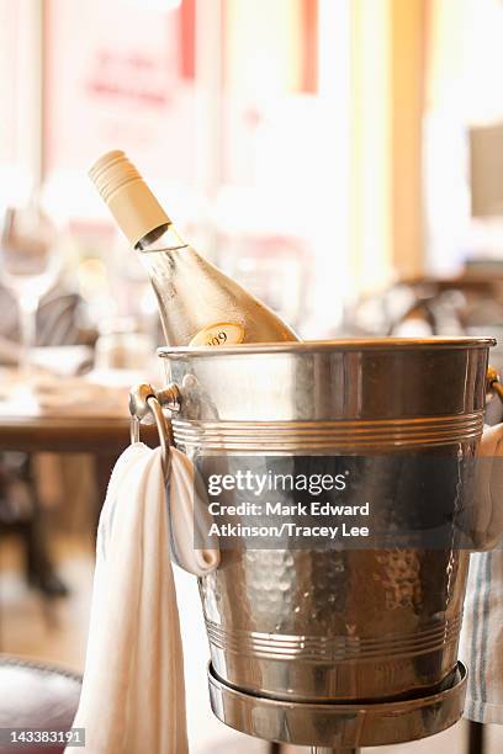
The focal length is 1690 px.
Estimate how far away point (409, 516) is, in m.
1.042
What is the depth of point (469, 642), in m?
1.165
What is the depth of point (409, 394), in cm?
102.8
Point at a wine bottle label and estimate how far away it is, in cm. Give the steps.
Location: (220, 334)
Opposite edges: (190, 341), (243, 330)
Size in pixels = √((243 − 190)² + (341 − 330)²) = 54 px
Actual size ≈ 4.0 cm
Depth = focal length × actual size ÷ size in pixels = 1690 × 4.0 ÷ 54 = 125.2 cm
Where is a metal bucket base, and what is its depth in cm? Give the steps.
Location: (337, 717)
Opposite edges: (213, 712), (460, 715)
Size in pixels = √((460 − 213)² + (715 − 712)²) = 247 px
Actual size ≈ 15.4 cm
Depth = focal length × actual size ÷ size in pixels = 1690 × 15.4 ÷ 247 = 105.4 cm
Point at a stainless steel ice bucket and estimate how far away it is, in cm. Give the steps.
Location: (314, 587)
Opposite edges: (327, 343), (337, 700)
Size in pixels = √((337 − 327)² + (700 − 343)²) = 357 px
Actual size ≈ 22.0 cm
Depth = focal length × actual size ÷ size in pixels = 1690 × 22.0 ÷ 357 = 104.1 cm
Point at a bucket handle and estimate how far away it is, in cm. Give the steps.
Location: (154, 410)
Opposite edges: (147, 382), (167, 476)
Size in pixels = √((167 − 147)² + (476 − 382)²) = 96 px
Actual size ≈ 5.9 cm
Depth = focal length × actual size ÷ size in pixels = 1690 × 5.9 ÷ 96 = 103.9 cm
